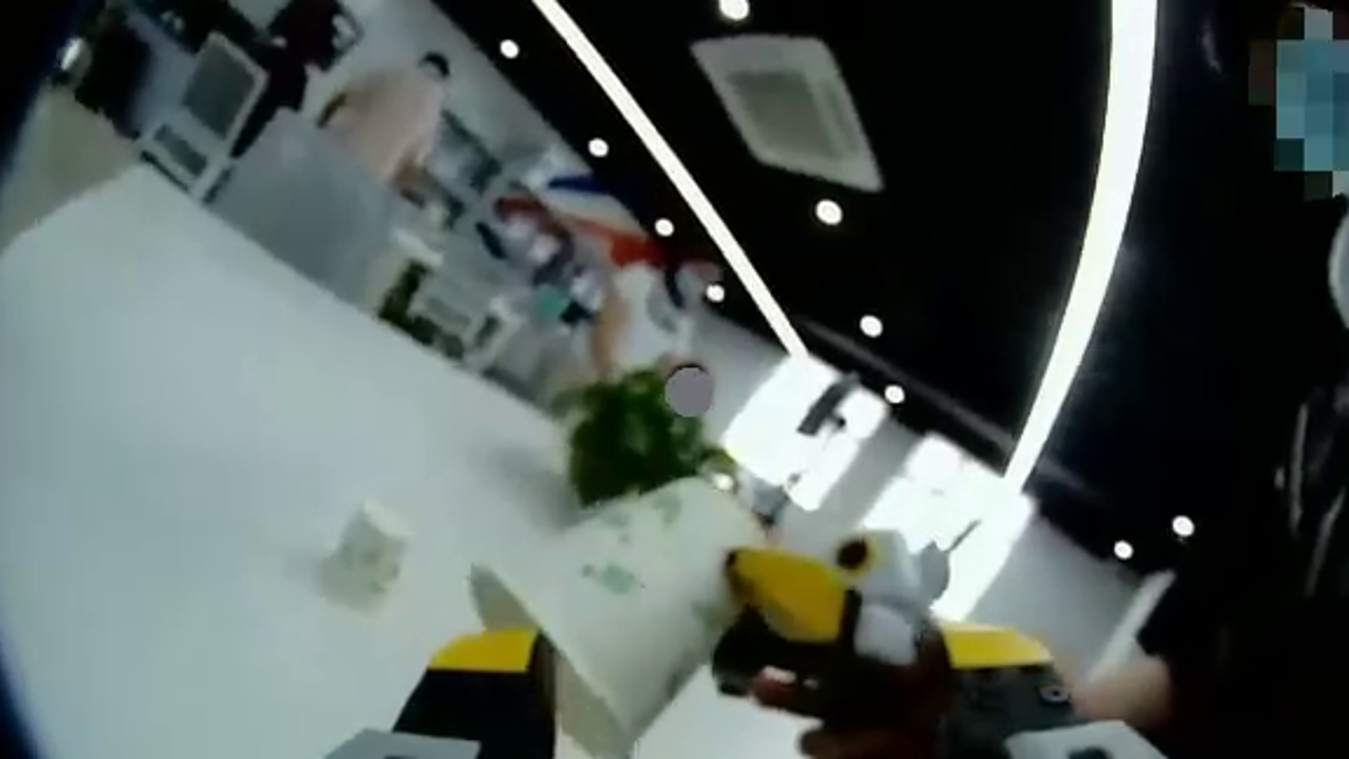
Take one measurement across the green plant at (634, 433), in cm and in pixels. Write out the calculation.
Physical size ≈ 23.5 cm
Opposite edges: (569, 452), (693, 417)
Size in the image = √((693 − 569)² + (452 − 417)²) = 129 px
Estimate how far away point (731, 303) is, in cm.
629.2
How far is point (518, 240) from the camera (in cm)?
470.5
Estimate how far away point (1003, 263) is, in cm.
290.1
